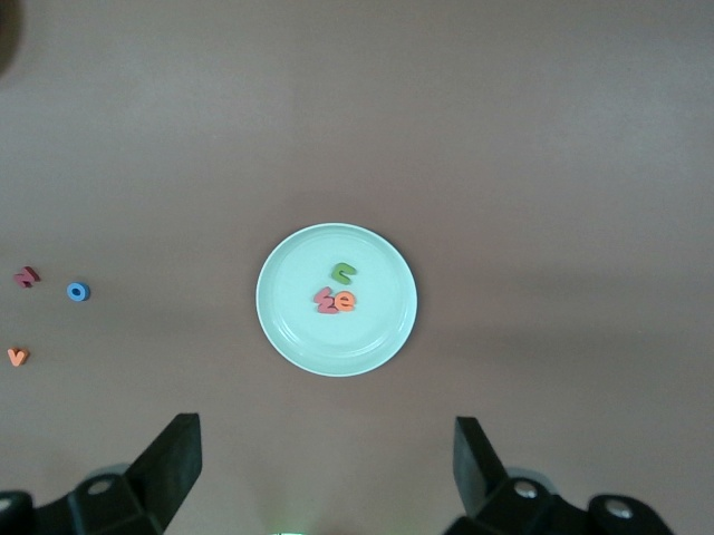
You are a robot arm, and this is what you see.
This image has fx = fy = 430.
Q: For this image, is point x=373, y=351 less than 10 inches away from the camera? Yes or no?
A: No.
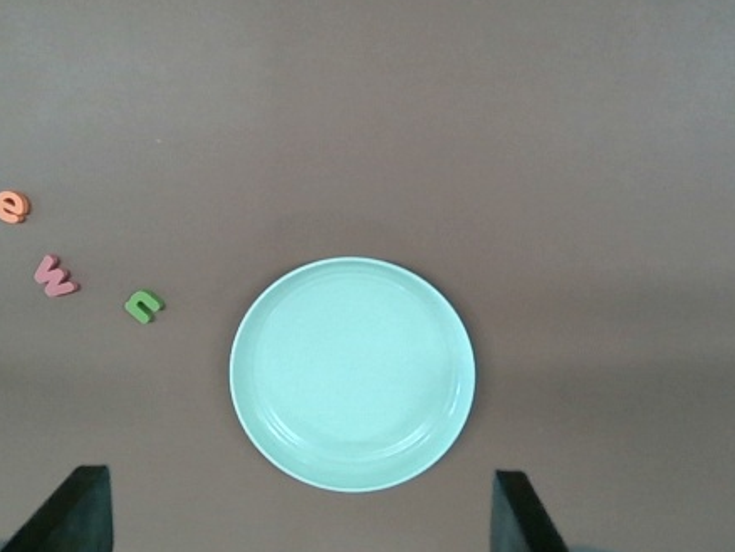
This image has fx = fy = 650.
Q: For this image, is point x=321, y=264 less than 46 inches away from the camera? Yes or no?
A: Yes.
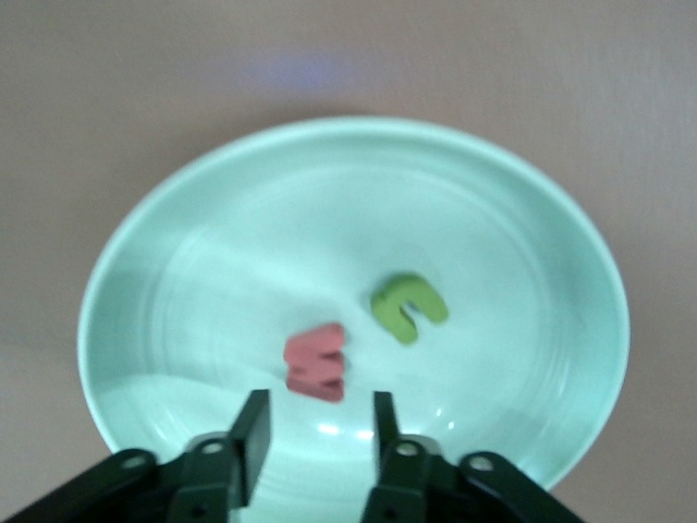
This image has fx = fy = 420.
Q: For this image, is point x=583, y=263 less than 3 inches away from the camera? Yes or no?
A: No.
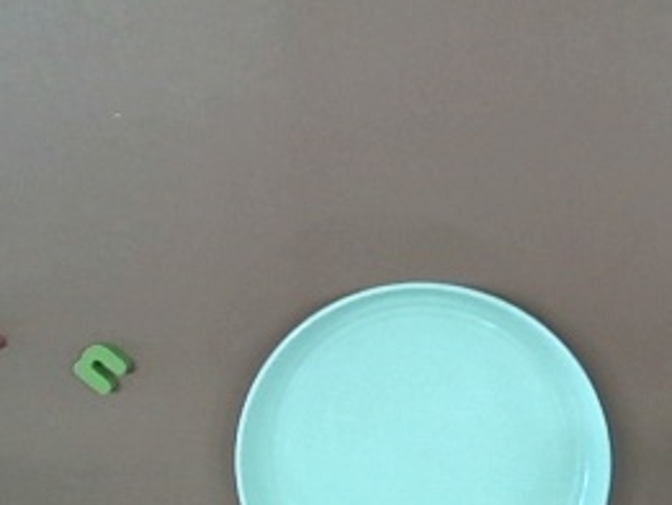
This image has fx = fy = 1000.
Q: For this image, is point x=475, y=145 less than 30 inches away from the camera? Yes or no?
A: Yes.
